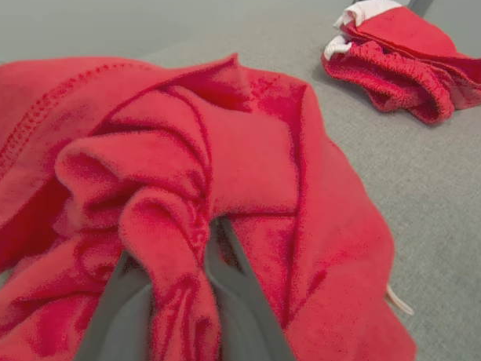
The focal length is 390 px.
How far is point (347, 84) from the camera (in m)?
0.352
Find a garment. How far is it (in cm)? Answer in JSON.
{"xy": [393, 55], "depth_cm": 33.6}
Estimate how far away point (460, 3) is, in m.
0.995
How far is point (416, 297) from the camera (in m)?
0.225
